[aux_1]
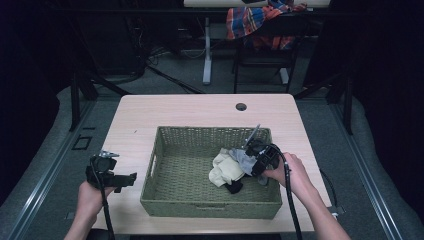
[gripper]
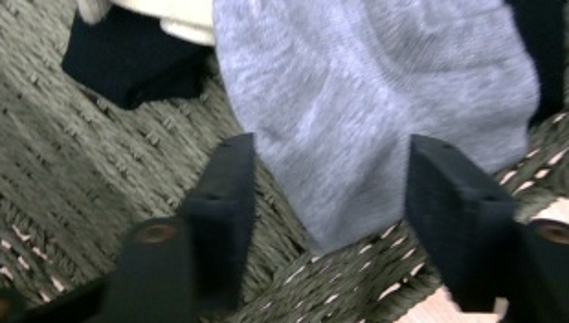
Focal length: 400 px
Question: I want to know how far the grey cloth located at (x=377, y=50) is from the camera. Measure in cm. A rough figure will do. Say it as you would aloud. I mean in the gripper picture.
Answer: thirteen centimetres

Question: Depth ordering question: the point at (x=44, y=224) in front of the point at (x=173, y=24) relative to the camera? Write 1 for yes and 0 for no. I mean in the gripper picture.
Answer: 0

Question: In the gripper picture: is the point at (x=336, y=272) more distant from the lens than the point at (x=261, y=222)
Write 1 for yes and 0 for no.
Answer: 0

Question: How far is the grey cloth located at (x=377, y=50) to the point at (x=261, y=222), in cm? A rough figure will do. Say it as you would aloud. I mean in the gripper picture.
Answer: nine centimetres

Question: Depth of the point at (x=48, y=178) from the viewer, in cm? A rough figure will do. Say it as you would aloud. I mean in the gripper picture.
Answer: eighteen centimetres

